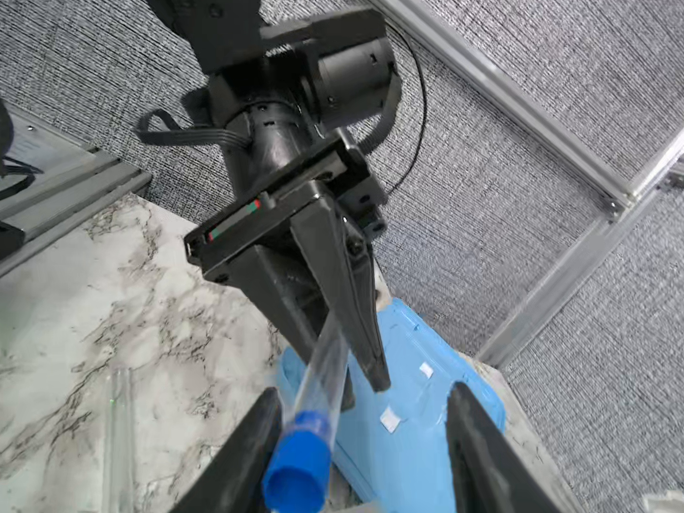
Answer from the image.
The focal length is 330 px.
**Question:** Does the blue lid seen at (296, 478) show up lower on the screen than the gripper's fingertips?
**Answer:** yes

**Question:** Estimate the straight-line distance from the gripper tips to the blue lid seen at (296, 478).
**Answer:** 25 millimeters

